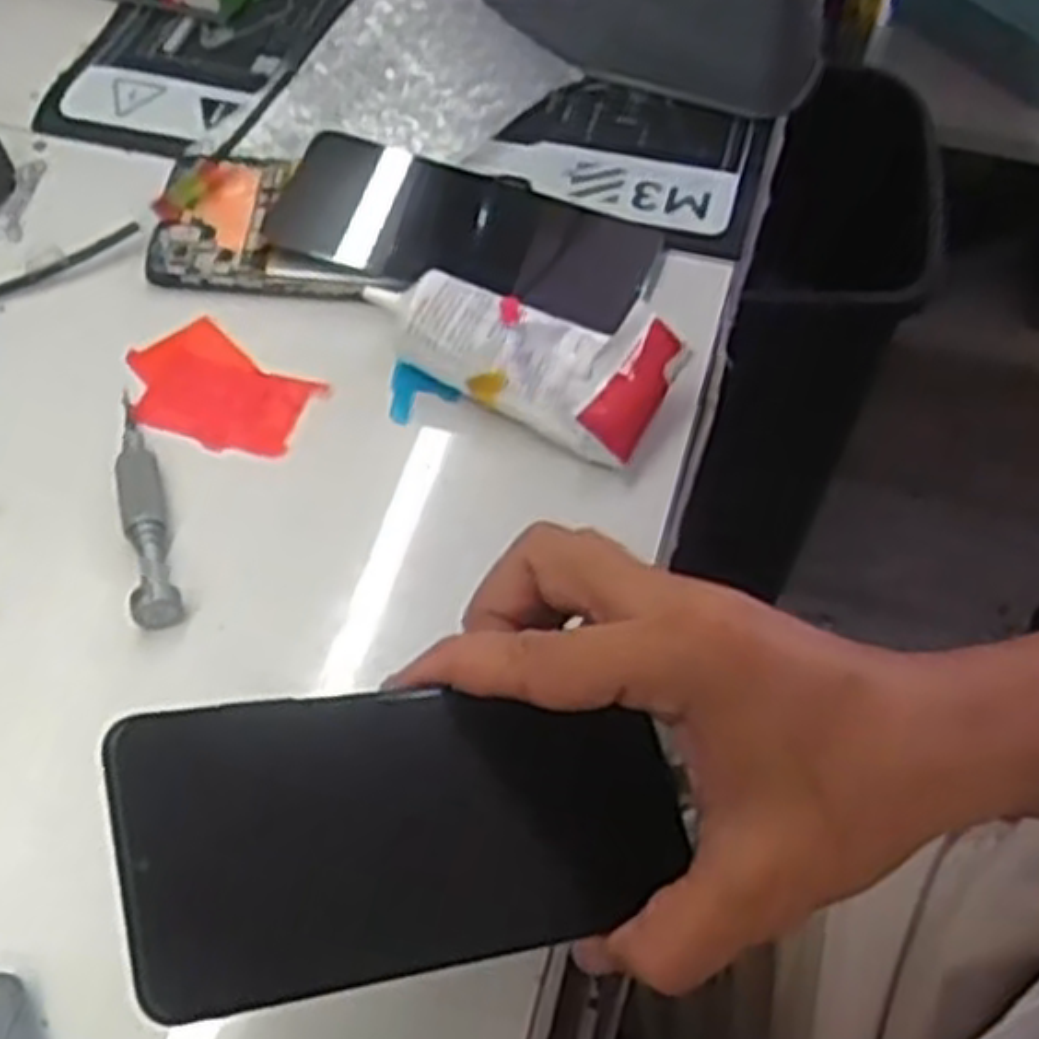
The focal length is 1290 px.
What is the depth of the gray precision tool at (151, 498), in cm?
47.9
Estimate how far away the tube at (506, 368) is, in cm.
51.0
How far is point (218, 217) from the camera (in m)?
0.558
